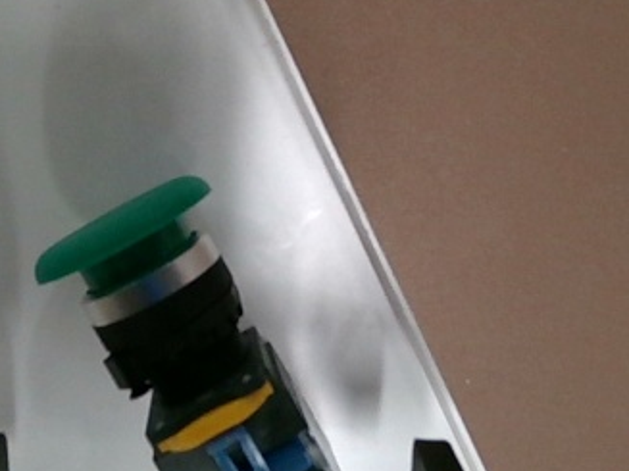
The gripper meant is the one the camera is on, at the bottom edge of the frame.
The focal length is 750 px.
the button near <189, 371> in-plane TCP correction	Left 4 mm; up 28 mm.
